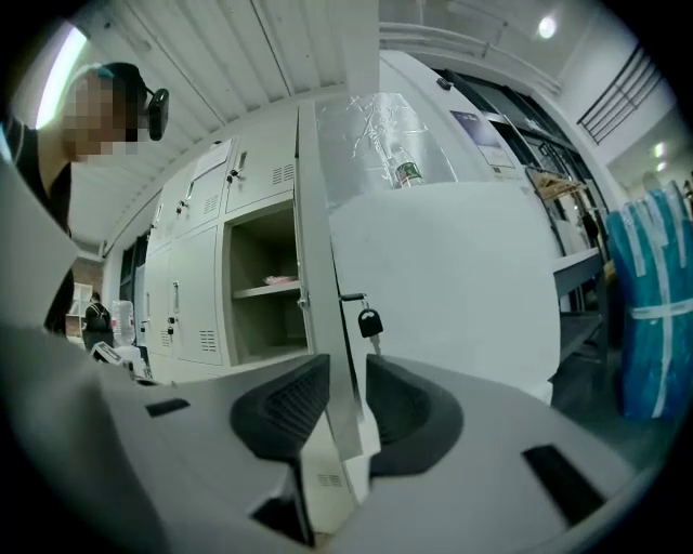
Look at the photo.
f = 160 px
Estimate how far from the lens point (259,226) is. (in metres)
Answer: 0.498 meters
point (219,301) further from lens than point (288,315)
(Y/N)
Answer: N
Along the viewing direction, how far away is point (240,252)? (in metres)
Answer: 0.501 meters
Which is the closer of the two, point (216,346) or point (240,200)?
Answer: point (216,346)
